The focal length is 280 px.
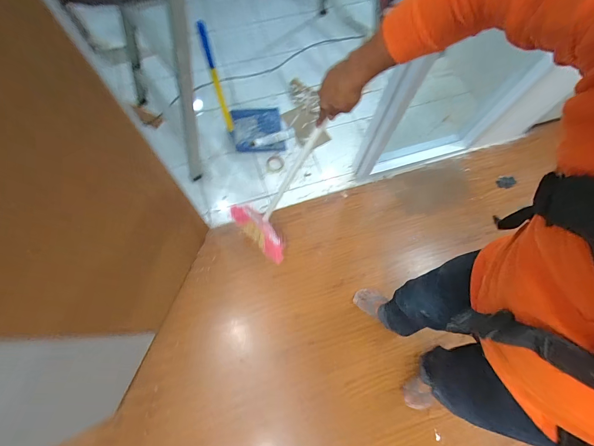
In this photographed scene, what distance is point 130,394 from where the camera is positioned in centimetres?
116.2

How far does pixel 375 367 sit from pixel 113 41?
2053mm

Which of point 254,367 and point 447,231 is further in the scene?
point 447,231

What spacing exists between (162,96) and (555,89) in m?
1.938

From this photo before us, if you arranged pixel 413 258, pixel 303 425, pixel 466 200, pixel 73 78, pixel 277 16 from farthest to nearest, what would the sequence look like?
pixel 277 16
pixel 466 200
pixel 413 258
pixel 303 425
pixel 73 78

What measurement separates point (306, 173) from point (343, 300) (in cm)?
66.4

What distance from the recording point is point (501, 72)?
155.5 centimetres

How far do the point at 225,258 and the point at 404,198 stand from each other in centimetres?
94.1

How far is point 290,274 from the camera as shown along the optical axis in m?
1.307

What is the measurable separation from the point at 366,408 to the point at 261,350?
47.8cm

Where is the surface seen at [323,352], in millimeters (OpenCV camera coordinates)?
(114, 554, 1209)

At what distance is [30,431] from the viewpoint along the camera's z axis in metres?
1.058

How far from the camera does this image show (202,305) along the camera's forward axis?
48.69 inches

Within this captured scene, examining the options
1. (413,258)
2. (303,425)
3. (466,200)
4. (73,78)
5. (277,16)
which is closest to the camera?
(73,78)

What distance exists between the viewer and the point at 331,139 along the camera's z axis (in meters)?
1.531

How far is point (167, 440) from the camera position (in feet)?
3.570

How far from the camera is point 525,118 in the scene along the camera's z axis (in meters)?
1.433

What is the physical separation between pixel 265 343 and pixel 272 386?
167 millimetres

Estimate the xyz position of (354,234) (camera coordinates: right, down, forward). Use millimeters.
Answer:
(281, 57, 1385)

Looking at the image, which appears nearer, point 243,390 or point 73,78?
point 73,78

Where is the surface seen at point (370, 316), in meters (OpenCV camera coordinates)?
(0.320, 0.407, 1.240)

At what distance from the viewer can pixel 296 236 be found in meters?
1.352

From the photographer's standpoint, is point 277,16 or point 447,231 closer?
point 447,231
